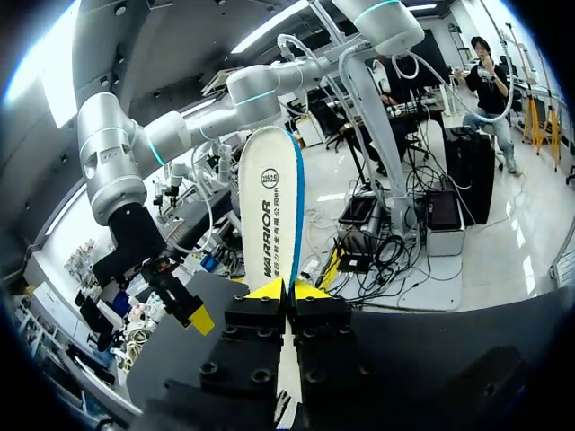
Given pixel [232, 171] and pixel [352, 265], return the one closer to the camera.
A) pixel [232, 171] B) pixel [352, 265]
B
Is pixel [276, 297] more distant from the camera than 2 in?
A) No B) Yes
B
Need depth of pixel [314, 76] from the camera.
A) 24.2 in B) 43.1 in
A
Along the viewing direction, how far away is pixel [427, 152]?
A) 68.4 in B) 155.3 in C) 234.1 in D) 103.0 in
A
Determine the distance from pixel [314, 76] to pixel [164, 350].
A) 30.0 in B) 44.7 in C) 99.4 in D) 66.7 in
B
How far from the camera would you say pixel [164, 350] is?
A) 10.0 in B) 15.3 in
B
